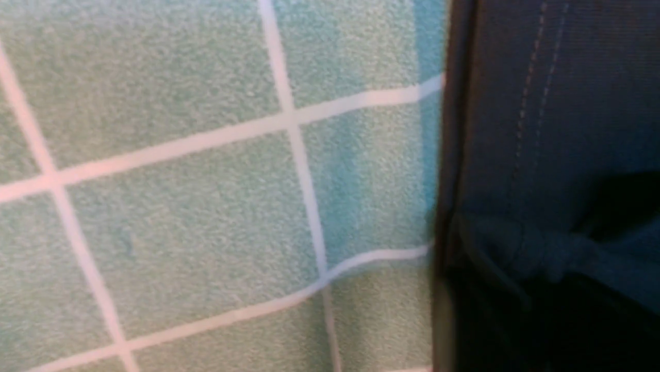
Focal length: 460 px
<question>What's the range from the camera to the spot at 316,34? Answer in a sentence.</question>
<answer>The spot at 316,34 sits about 9.1 cm away.</answer>
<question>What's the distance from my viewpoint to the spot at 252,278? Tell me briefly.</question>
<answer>Looks like 10.6 cm.</answer>
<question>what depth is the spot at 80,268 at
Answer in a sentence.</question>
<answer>I'd estimate 9.3 cm.</answer>
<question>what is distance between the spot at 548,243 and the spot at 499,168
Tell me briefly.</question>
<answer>2.3 cm</answer>
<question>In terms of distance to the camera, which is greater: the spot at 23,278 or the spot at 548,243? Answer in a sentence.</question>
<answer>The spot at 548,243, it's more distant.</answer>
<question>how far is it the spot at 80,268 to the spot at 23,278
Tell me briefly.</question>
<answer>Best guess: 1.0 cm.</answer>
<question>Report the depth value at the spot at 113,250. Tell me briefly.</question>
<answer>9.5 cm from the camera.</answer>
